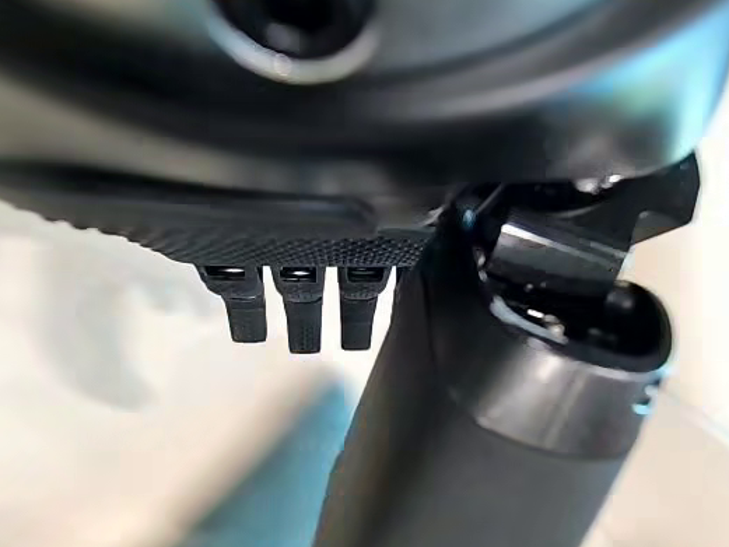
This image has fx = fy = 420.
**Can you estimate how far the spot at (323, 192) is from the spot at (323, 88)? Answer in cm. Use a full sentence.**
The 3D distance between the spot at (323, 88) and the spot at (323, 192) comes to 1.4 cm.

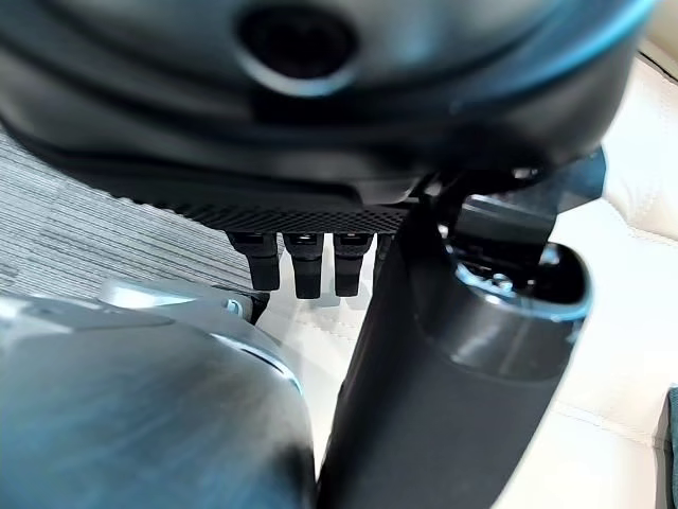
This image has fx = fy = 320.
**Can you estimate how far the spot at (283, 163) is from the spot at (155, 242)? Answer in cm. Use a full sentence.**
The 3D distance between the spot at (155, 242) and the spot at (283, 163) comes to 66.2 cm.

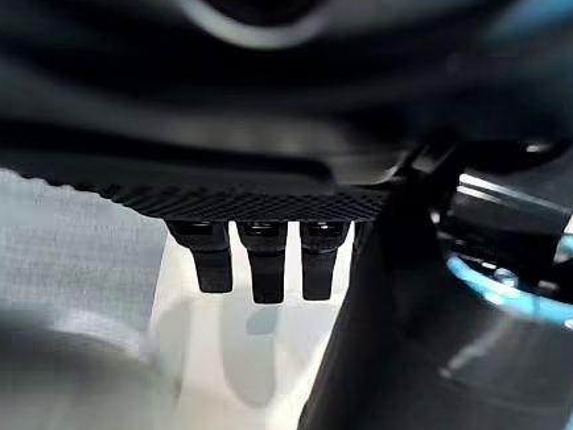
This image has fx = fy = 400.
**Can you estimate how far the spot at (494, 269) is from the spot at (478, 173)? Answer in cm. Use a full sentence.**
The 3D distance between the spot at (478, 173) and the spot at (494, 269) comes to 1.5 cm.

